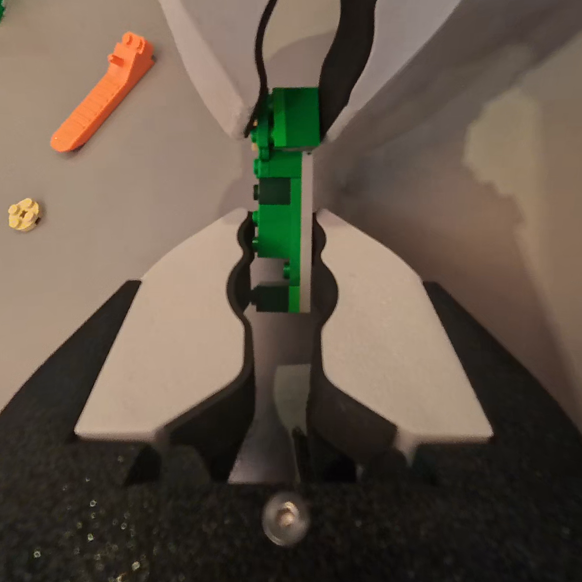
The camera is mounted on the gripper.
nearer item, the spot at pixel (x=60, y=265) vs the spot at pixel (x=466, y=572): the spot at pixel (x=466, y=572)
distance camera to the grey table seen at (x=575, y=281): 13.6 centimeters
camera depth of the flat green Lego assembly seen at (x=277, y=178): 11.5 centimeters
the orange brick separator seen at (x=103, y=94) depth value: 18.9 centimeters
